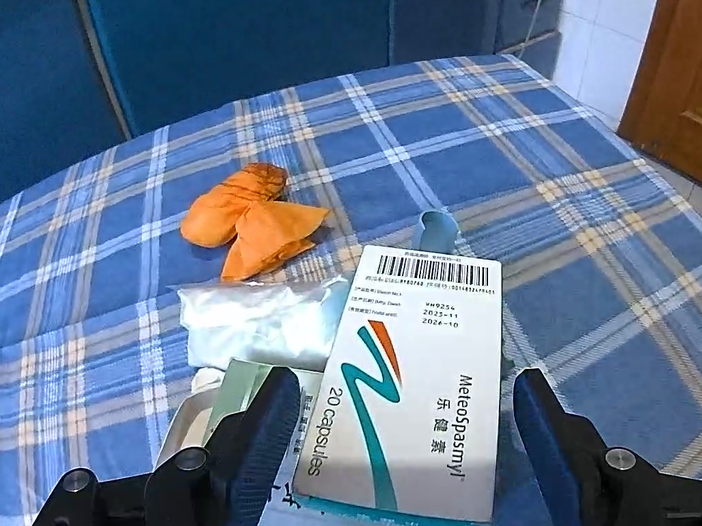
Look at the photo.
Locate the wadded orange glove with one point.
<249, 223>
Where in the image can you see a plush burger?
There isn't a plush burger in this view.
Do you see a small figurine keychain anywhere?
No.
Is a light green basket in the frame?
No.
